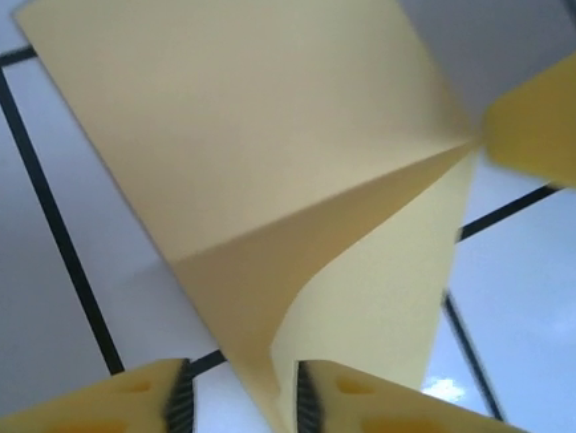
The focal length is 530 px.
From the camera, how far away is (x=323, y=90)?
167 millimetres

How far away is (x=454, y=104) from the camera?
18.2cm

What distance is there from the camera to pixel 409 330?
16.8 cm

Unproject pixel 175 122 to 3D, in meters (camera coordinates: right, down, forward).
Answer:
(-0.033, -0.028, 0.151)

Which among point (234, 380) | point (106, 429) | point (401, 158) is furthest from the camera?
point (401, 158)

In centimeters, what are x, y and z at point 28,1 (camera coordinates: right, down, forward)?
(-7.4, -6.1, 14.1)

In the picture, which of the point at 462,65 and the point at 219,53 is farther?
the point at 462,65

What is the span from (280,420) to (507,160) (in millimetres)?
101

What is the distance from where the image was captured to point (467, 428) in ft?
0.231

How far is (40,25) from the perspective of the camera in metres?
0.141

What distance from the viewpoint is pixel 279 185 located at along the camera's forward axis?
0.159 m

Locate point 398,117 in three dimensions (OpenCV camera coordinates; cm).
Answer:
(3.6, -3.3, 17.5)

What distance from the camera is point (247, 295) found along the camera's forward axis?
0.153 meters

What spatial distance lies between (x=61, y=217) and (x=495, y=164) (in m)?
0.136

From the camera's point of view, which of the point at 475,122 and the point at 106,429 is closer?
the point at 106,429

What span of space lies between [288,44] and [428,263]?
0.082m

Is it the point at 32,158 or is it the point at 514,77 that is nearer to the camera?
the point at 32,158

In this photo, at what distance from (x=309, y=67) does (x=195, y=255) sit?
7.0 centimetres

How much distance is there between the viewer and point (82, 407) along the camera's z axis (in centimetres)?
7.2

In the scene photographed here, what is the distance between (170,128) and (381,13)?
0.271 feet

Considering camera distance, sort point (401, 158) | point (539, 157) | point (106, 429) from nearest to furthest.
1. point (106, 429)
2. point (539, 157)
3. point (401, 158)

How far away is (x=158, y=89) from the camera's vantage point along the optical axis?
15.1 cm

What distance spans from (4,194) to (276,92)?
0.084 m
